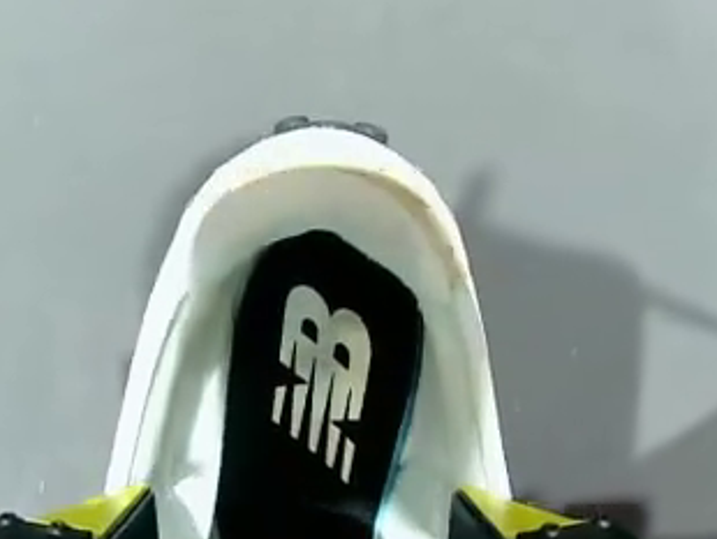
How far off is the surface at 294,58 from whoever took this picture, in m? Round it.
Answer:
0.20 metres
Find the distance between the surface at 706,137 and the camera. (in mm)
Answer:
219 millimetres
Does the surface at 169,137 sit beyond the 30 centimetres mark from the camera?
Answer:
no
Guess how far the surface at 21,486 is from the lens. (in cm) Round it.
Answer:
17 centimetres
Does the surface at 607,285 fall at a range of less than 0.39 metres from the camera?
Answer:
yes
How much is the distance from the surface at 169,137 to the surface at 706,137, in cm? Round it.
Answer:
28 centimetres
